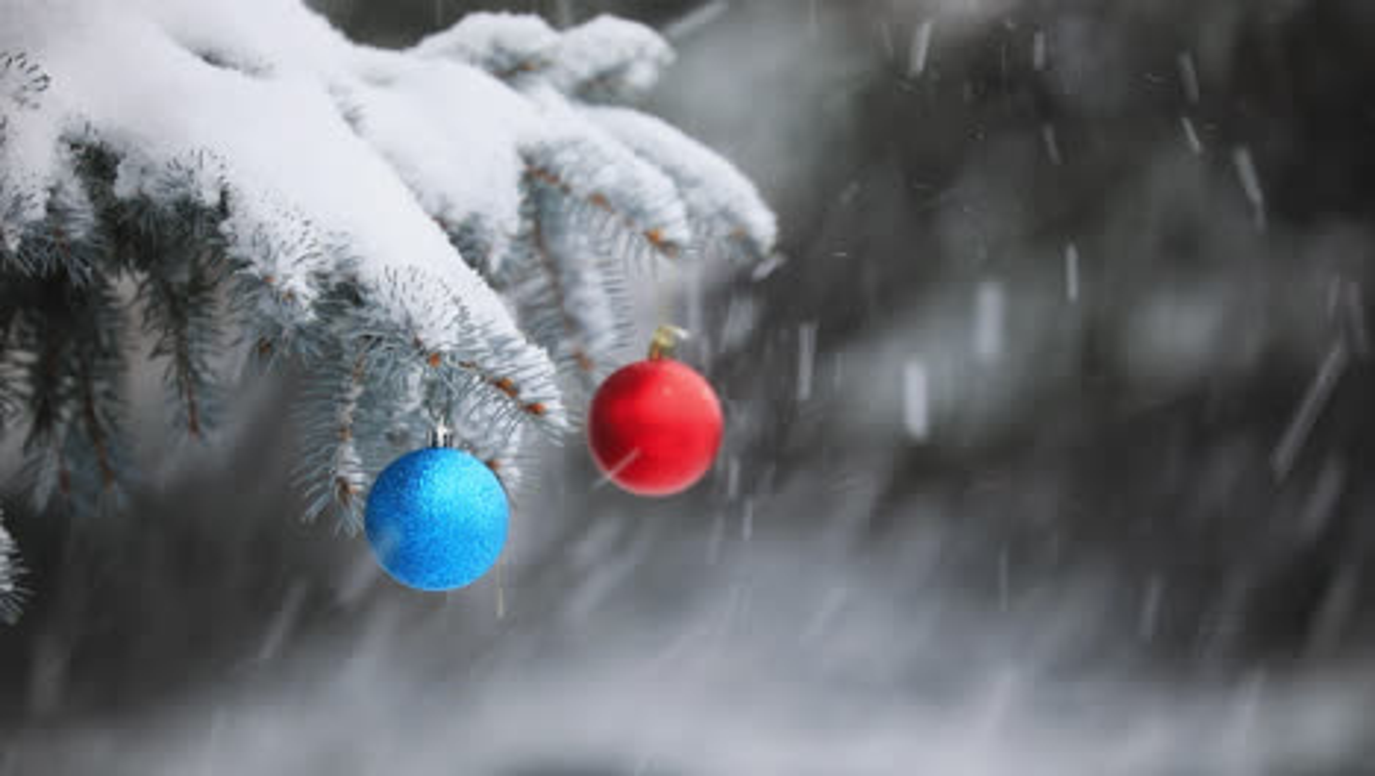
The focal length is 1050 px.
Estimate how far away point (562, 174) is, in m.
0.53
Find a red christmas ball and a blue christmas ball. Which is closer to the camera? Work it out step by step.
Red christmas ball: pixel (653, 427), depth ≈ 51.6 cm
Blue christmas ball: pixel (436, 518), depth ≈ 37.9 cm
Compare the depths: 37.9 < 51.6
Answer: blue christmas ball
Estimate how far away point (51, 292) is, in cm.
53.1
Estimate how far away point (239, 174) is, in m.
0.39
